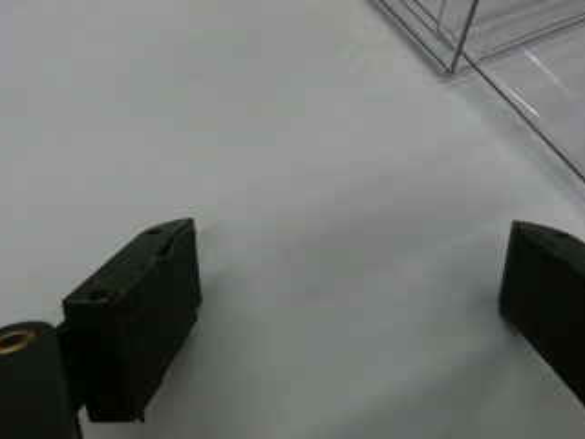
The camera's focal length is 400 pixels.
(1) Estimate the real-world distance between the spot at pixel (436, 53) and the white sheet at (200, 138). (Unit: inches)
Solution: I'd say 3.6 inches.
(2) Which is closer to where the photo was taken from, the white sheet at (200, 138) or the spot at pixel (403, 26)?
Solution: The white sheet at (200, 138), it seems.
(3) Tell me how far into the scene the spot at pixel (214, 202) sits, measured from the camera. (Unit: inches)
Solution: About 4.8 inches.
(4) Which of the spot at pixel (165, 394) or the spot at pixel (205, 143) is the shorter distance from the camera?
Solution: The spot at pixel (165, 394), I think.
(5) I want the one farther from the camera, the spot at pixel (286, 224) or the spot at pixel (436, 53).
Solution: I think the spot at pixel (436, 53).
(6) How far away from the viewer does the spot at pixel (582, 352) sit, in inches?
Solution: 2.6 inches, roughly.
